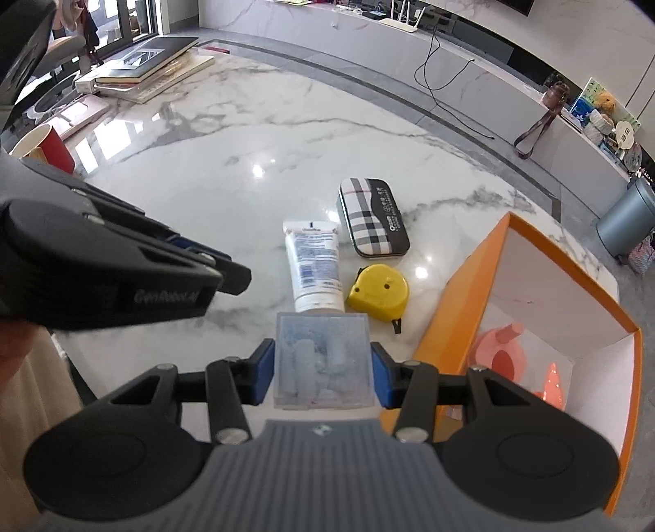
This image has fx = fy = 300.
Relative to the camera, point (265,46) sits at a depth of 150.9 cm.
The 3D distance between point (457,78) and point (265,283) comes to 154.0 cm.
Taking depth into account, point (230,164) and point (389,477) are 38.7 cm apart.
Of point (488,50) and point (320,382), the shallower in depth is point (320,382).
